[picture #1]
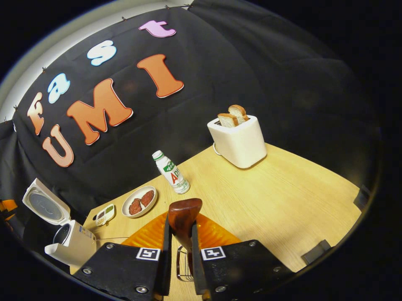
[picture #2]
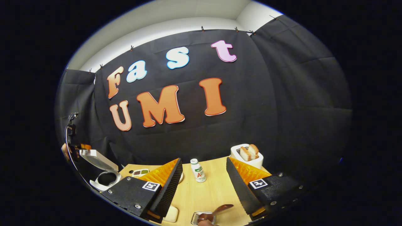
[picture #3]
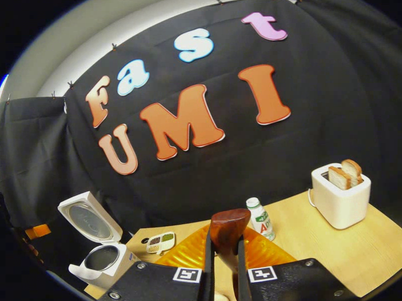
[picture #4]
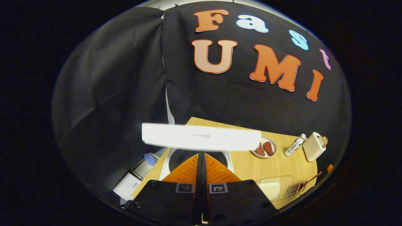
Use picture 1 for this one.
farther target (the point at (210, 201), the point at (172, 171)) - The point at (172, 171)
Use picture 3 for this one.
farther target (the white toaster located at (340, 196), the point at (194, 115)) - The point at (194, 115)
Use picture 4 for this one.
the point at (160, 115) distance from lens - 100.8 centimetres
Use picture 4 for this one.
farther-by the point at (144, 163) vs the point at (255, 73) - 37.7 centimetres
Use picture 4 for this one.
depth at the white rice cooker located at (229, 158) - 31.8 centimetres
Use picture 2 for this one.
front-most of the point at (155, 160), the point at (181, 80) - The point at (181, 80)
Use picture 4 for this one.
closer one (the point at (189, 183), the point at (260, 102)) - The point at (189, 183)
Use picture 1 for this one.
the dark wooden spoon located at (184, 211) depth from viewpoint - 9.9 centimetres
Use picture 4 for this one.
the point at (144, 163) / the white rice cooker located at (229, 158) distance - 107.6 centimetres
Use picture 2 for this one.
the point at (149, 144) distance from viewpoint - 76.4 centimetres
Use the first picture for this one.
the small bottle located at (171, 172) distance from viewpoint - 43.2 centimetres
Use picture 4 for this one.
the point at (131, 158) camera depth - 64.7 centimetres
